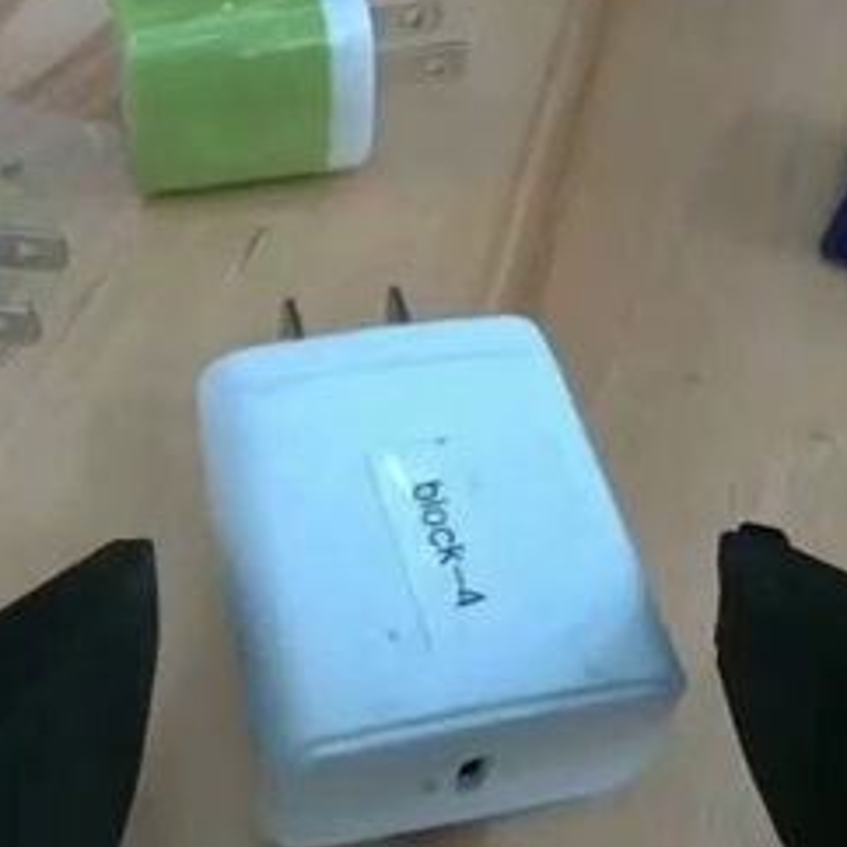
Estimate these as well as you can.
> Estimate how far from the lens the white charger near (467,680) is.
9.5 cm.
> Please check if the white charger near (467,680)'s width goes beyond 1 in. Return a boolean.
True
